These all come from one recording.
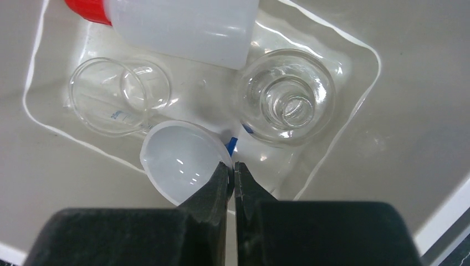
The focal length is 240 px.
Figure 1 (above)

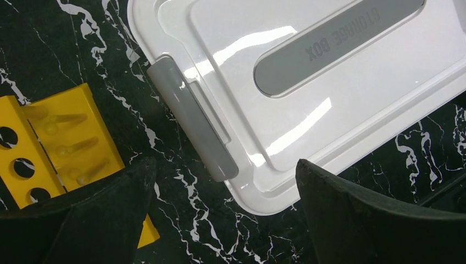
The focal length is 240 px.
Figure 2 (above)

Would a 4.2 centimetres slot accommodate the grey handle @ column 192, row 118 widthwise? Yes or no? yes
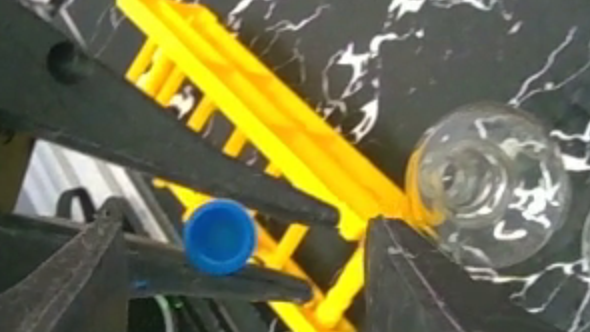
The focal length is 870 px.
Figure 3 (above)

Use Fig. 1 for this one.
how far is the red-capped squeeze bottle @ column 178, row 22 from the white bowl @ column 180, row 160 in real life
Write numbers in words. ten centimetres
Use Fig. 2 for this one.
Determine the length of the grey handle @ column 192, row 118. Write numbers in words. ten centimetres
